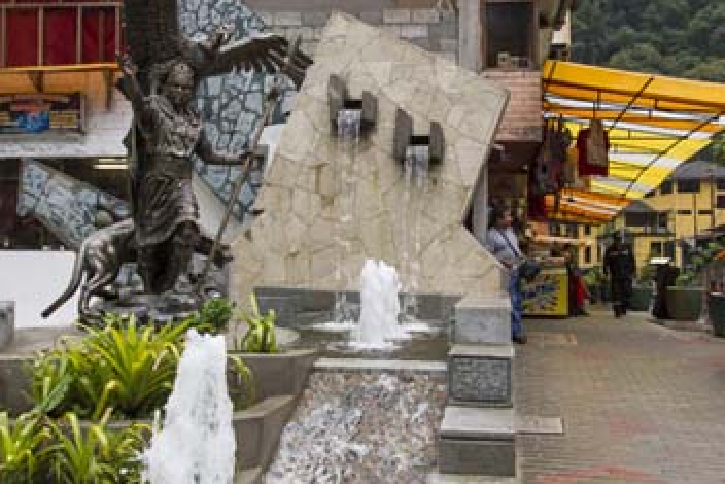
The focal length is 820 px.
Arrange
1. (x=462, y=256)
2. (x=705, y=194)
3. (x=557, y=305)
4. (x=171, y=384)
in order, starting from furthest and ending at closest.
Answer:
(x=705, y=194) > (x=557, y=305) > (x=462, y=256) > (x=171, y=384)

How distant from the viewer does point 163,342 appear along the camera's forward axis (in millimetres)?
5703

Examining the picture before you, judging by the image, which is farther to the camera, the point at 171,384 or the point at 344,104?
the point at 344,104

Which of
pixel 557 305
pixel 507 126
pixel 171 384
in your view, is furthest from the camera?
pixel 557 305

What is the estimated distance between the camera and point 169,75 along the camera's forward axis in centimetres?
730

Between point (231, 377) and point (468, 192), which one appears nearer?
point (231, 377)

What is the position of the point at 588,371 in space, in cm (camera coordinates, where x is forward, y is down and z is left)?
(968, 152, -265)

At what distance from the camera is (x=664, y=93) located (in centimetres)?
1411

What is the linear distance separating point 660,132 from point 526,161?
361 centimetres

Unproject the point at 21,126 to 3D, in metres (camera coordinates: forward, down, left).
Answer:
(18.44, -2.58, 7.58)

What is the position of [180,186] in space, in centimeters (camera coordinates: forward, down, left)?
(732, -50, 161)

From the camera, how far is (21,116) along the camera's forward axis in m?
18.4

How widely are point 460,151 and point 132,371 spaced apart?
817 cm

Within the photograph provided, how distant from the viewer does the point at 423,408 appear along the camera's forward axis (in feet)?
19.0

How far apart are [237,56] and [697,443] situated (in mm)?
5205

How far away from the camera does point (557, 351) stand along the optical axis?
11573mm

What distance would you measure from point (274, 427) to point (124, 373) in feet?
3.40

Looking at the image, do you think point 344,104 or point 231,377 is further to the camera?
point 344,104

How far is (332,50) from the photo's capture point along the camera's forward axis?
44.4 feet

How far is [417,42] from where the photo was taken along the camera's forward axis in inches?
644

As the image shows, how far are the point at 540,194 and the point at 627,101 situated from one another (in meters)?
3.70

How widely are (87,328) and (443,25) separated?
11731mm

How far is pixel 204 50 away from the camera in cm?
743
